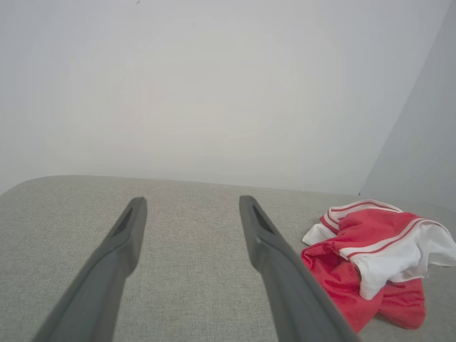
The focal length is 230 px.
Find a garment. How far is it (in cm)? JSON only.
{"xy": [375, 243], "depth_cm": 25.6}
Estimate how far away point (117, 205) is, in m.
0.386
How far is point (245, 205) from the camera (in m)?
0.098
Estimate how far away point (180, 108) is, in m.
0.600
